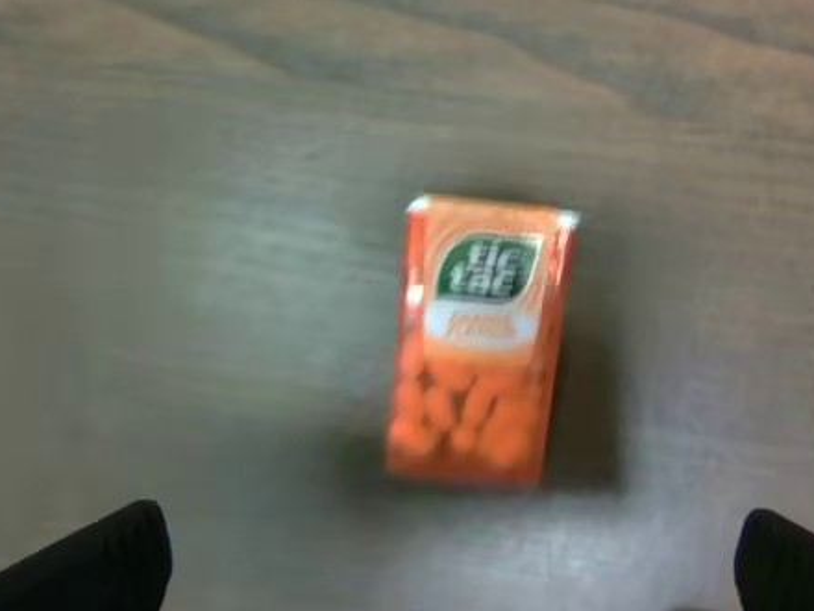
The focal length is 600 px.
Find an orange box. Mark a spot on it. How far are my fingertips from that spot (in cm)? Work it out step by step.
Where the fingertips would meet: pixel (442, 546), depth ≈ 9.6 cm
Orange box: pixel (487, 258), depth ≈ 13.3 cm
Ahead = object depth − fingertip depth = 13.3 − 9.6 = 3.7 cm
Right of the fingertips ≈ 1.0 cm
Down from the fingertips ≈ -5.0 cm
Straight-line distance = √(ahead² + right² + down²) = √(3.7² + 1.0² + (-5.0)²) = 6.3 cm
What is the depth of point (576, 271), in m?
0.148
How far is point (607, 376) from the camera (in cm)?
15.0
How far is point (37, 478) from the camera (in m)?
0.154
